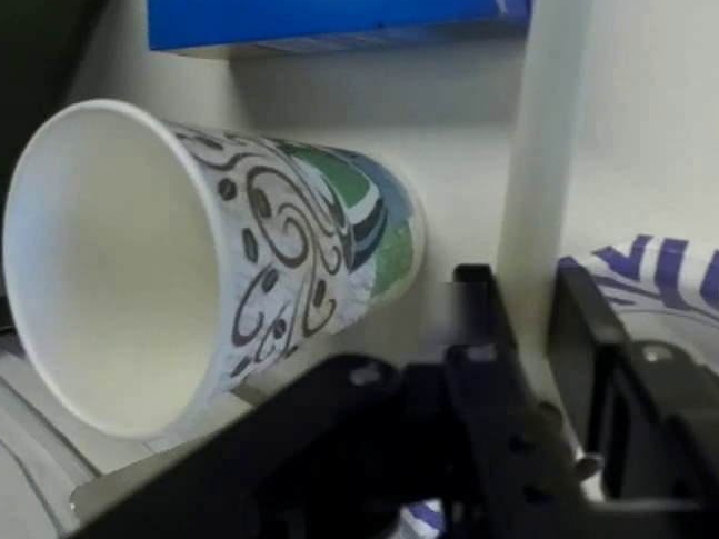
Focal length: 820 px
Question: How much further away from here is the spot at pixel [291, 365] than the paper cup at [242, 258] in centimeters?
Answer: That's about 13.5cm.

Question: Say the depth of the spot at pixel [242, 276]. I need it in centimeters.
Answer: It's 19.3cm away.

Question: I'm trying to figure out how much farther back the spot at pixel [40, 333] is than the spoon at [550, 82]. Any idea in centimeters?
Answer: Roughly 7.6cm farther from the camera.

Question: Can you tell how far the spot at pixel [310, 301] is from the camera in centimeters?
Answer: 22.3cm from the camera.

